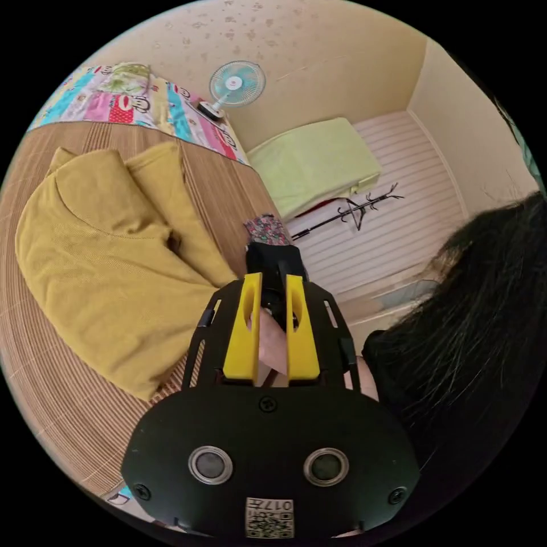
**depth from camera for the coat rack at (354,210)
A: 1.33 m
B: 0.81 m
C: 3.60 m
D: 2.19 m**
D

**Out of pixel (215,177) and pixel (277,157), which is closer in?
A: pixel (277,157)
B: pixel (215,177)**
B

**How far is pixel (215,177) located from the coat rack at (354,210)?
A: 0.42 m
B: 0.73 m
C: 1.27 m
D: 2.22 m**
D

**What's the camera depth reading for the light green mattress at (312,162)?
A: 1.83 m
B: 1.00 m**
A

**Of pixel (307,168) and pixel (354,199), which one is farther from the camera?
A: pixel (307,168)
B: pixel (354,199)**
B

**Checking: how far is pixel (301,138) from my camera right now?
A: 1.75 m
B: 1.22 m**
A

